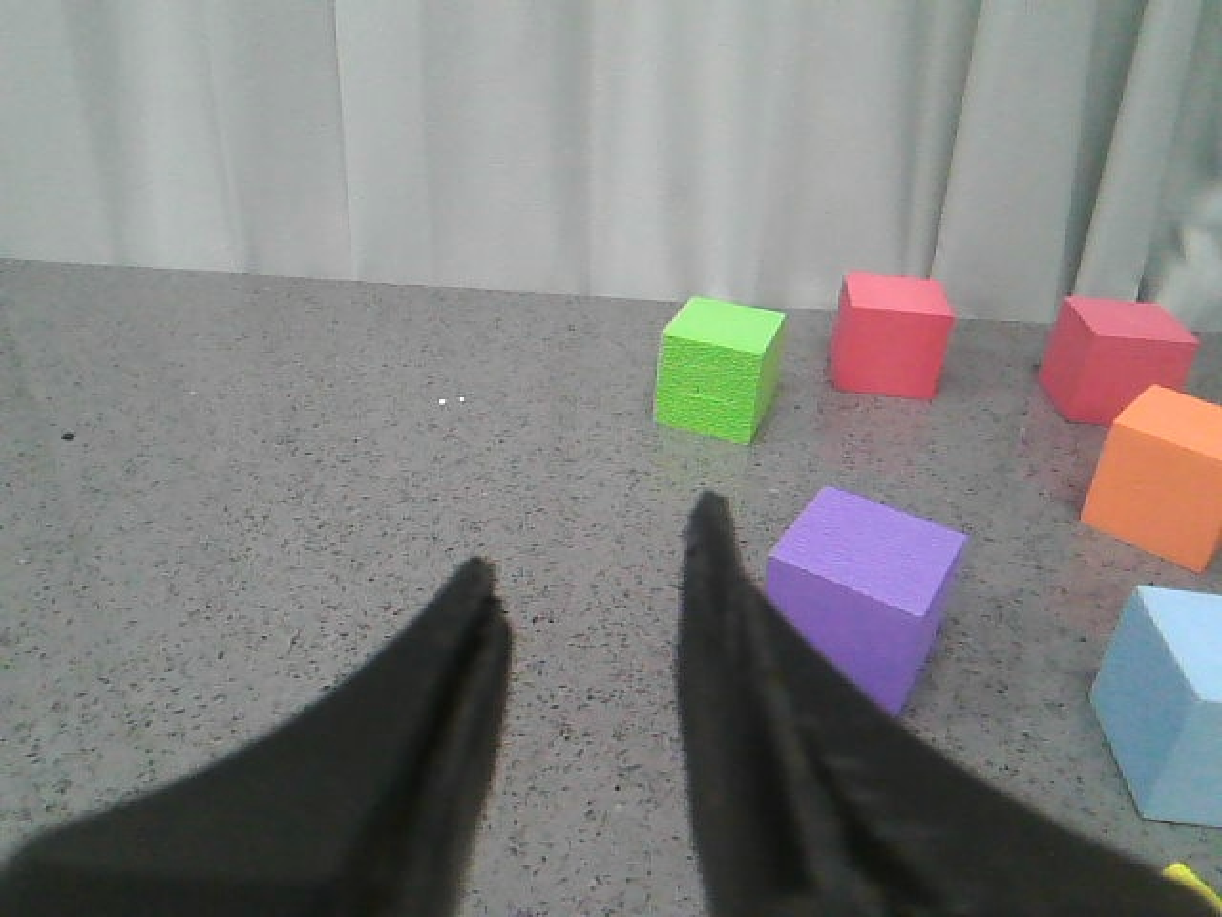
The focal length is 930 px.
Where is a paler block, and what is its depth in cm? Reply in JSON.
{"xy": [1156, 692], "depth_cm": 33.4}
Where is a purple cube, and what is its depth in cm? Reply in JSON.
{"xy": [860, 577], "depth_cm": 35.0}
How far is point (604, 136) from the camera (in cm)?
67.8
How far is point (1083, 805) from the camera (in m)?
0.340
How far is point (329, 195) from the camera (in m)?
0.702
